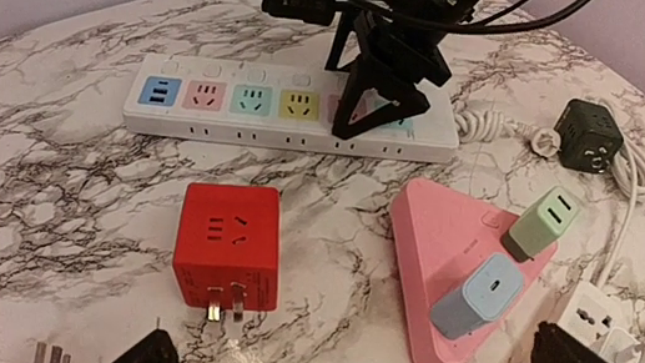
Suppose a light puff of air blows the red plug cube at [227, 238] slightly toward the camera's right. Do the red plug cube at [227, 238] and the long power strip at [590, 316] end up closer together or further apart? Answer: closer together
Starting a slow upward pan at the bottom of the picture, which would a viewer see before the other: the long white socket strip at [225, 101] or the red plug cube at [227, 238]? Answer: the red plug cube
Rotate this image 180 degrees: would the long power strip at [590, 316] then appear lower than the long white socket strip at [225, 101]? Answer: no
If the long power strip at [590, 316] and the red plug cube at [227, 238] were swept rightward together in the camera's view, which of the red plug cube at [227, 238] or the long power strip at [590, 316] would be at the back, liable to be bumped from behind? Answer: the red plug cube
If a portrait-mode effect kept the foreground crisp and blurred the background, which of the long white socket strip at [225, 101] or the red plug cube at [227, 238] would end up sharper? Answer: the red plug cube
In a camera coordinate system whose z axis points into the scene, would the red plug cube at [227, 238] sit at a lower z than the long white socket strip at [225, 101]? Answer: yes
